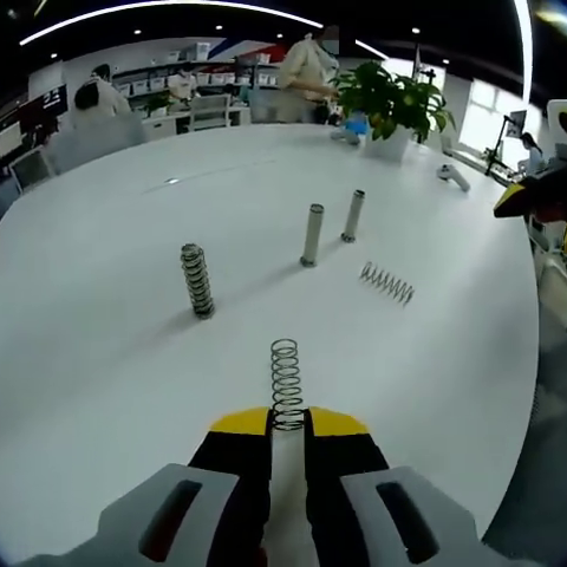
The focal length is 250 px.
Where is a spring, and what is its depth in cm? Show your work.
Position in the image: (386, 282)
Edge pixels: (362, 268), (412, 297)
Size in pixels = sqrt((412 - 362)^2 + (297 - 268)^2) = 58 px
True size: about 5.5 cm
Distance = focal length * true size / size in pixels = 250 * 5.5 / 58 = 23.7 cm
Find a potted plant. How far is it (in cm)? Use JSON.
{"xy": [402, 106], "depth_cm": 51.4}
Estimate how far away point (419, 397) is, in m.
0.14
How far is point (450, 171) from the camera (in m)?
0.60
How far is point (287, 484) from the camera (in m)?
0.10
